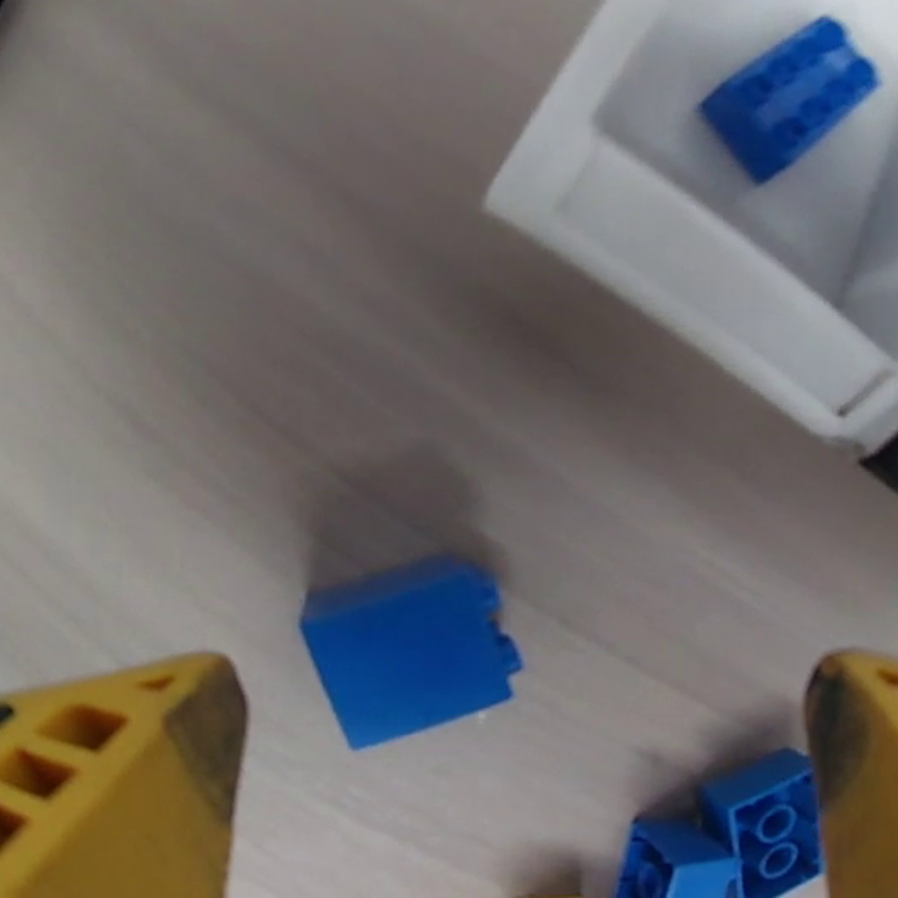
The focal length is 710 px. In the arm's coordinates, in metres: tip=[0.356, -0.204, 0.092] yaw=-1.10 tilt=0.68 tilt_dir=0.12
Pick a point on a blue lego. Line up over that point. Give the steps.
Blue lego: at (408, 651)
Spot straight below the gripper: (453, 628)
Gap right in the image ≈ -0.009 m
Gap up in the image ≈ -0.005 m
Image right, in the arm's axes = (cos(yaw), sin(yaw)) = (cos(-1.10), sin(-1.10)) = (0.454, -0.891)
Image up, in the arm's axes = (-sin(yaw), cos(yaw)) = (0.891, 0.454)
Move = gap right × image right + gap up × image up = -0.009 × (0.454, -0.891) + (-0.005) × (0.891, 0.454) = (-0.009, 0.006) m
Target = tip + move = (0.356, -0.204) + (-0.009, 0.006) = (0.347, -0.198) m
Length of the move = √((-0.009)² + 0.006²) = 0.011 m
Lined up before the move (within 0.02 m)? 0.011 < 0.02, so yes
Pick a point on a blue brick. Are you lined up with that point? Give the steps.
Blue brick: at (790, 95)
Spot straight below the gripper: (453, 628)
Gap right in the image ≈ 0.102 m
Gap up in the image ≈ 0.142 m
Image right, in the arm's axes = (cos(yaw), sin(yaw)) = (cos(-1.10), sin(-1.10)) = (0.454, -0.891)
Image up, in the arm's axes = (-sin(yaw), cos(yaw)) = (0.891, 0.454)
Move = gap right × image right + gap up × image up = 0.102 × (0.454, -0.891) + 0.142 × (0.891, 0.454) = (0.173, -0.026) m
Target = tip + move = (0.356, -0.204) + (0.173, -0.026) = (0.529, -0.230) m
Length of the move = √(0.173² + (-0.026)²) = 0.175 m
Lined up (within 0.02 m)? 0.175 ≥ 0.02, so no
